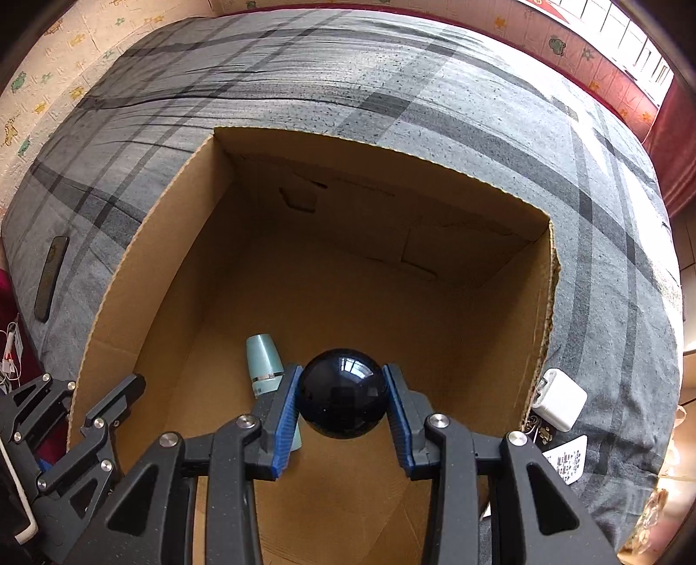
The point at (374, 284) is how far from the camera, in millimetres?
approx. 216 mm
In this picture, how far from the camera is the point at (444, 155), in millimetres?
approx. 255 mm
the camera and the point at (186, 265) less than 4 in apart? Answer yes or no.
no
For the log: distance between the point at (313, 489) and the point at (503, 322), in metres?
approx. 0.182 m
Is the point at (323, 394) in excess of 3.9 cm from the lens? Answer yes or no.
yes
